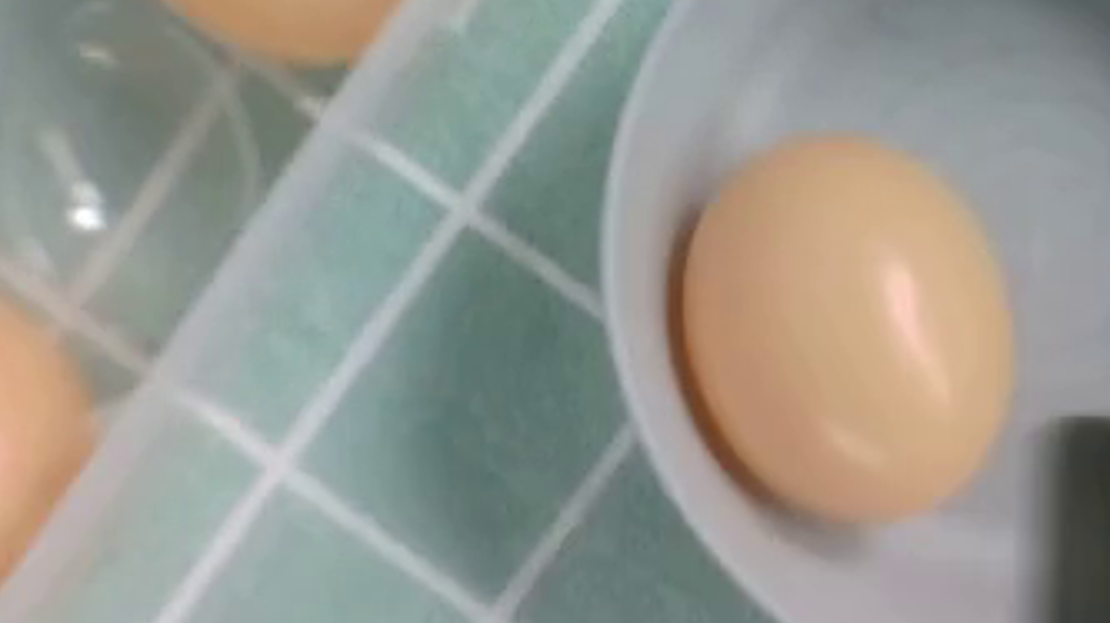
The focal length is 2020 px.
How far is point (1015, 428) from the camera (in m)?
0.30
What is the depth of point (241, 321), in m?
0.30
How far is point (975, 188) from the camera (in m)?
0.30
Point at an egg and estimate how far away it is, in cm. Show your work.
Pixel: (848, 324)
Edges: (845, 138), (845, 521)
Size in pixels = 521 - 138 = 383 px
Actual size ~ 5.0 cm
Depth = focal length * actual size / size in pixels = 2020 * 5.0 / 383 = 26.4 cm
